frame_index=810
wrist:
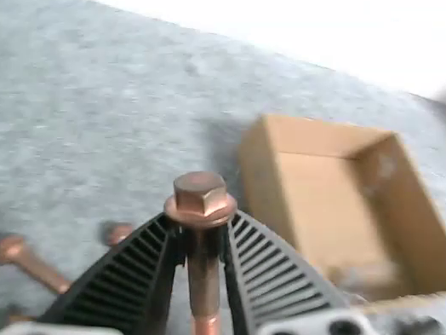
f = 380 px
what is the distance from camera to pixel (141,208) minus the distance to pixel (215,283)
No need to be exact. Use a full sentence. Subtracting the depth of pixel (215,283) from that of pixel (141,208) gives 167 mm.
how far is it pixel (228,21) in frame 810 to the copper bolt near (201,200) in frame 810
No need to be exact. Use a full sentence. The vector from pixel (228,21) in frame 810 to the copper bolt near (201,200) in frame 810 has a length of 393 mm.
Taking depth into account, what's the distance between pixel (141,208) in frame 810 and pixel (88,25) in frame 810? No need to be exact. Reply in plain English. Straight-line distance, pixel (141,208) in frame 810 to pixel (88,25) in frame 810: 216 mm.
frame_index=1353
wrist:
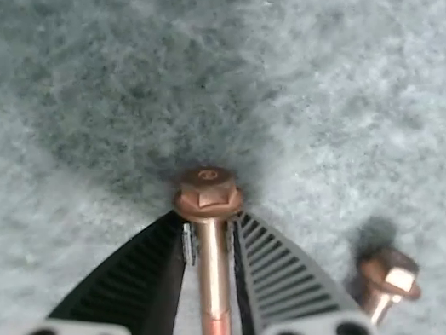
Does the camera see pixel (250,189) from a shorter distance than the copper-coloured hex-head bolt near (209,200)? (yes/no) no
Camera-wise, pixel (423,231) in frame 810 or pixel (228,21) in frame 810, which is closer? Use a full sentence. The nearer to the camera, of pixel (423,231) in frame 810 and pixel (228,21) in frame 810, is pixel (423,231) in frame 810.
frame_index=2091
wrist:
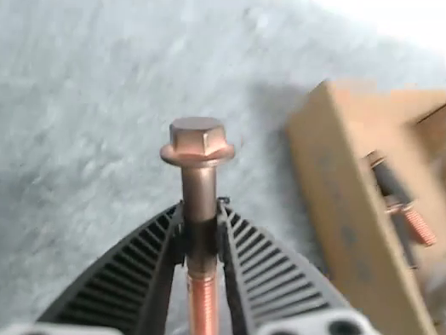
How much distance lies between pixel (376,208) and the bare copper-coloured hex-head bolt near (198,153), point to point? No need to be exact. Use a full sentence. The distance separating pixel (376,208) and the bare copper-coloured hex-head bolt near (198,153) is roughly 149 mm.
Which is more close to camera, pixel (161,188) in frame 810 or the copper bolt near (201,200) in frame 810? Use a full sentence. Weighing pixel (161,188) in frame 810 against the copper bolt near (201,200) in frame 810 for camera distance, the nearer is the copper bolt near (201,200) in frame 810.
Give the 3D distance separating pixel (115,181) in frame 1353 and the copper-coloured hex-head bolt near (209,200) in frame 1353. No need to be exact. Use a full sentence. The real-world distance between pixel (115,181) in frame 1353 and the copper-coloured hex-head bolt near (209,200) in frame 1353 is approximately 33 mm.
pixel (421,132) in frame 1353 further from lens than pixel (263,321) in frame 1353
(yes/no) yes
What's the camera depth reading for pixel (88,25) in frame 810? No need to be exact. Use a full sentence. Seen from the camera, pixel (88,25) in frame 810 lies at a depth of 388 mm.
